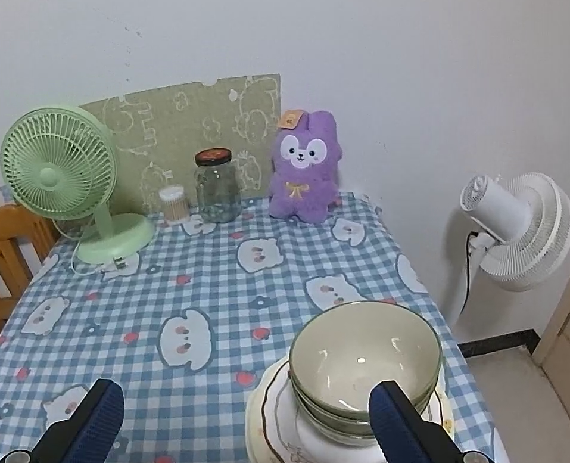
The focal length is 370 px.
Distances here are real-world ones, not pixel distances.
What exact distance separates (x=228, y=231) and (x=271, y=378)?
39.2cm

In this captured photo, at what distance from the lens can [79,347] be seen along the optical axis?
1.481 ft

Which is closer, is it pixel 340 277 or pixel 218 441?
pixel 218 441

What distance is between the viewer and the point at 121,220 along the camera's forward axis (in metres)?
0.740

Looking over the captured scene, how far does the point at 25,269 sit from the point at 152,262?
472mm

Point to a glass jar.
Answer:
[216, 188]

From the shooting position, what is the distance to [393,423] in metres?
0.091

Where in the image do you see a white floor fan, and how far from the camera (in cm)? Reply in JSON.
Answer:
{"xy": [520, 230], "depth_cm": 69.3}

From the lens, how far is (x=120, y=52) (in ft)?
2.017

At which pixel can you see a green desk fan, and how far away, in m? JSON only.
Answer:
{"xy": [64, 182], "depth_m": 0.507}

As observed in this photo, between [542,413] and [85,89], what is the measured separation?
170.9cm

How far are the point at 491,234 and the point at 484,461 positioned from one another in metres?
0.792

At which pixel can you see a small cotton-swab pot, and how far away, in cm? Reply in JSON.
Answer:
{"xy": [173, 203], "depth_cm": 71.5}

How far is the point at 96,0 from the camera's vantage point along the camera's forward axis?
0.547 meters

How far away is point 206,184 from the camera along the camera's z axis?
0.689 meters

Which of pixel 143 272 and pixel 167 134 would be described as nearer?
pixel 143 272

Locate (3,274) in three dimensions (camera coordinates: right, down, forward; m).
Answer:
(-0.759, 0.088, 0.777)

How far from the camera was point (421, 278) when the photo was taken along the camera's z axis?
1.004 m

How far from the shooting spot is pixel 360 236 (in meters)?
0.667

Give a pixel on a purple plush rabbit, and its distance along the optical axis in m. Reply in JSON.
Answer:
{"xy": [305, 167], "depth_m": 0.686}

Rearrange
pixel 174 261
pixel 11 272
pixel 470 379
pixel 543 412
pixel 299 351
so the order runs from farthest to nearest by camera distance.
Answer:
pixel 543 412 > pixel 11 272 > pixel 174 261 > pixel 470 379 > pixel 299 351

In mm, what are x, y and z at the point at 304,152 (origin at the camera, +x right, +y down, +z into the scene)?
(38, -150, 691)

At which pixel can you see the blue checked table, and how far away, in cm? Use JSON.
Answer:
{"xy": [189, 307], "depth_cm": 52.4}
